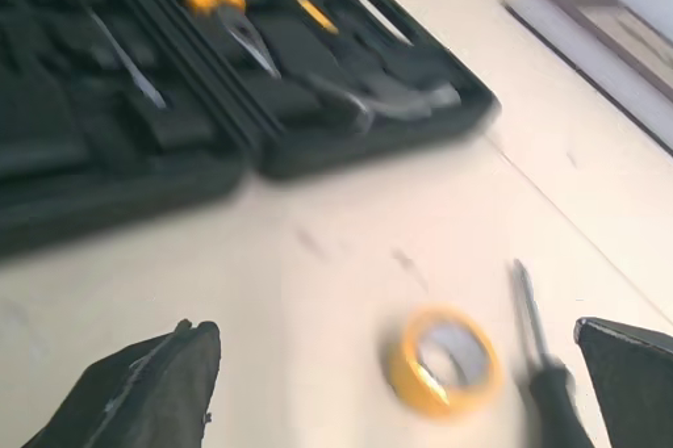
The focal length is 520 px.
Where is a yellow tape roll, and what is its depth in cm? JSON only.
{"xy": [446, 372], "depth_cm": 21.6}
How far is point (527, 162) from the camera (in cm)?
36.9
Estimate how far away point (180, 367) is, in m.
0.08
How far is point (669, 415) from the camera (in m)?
0.07
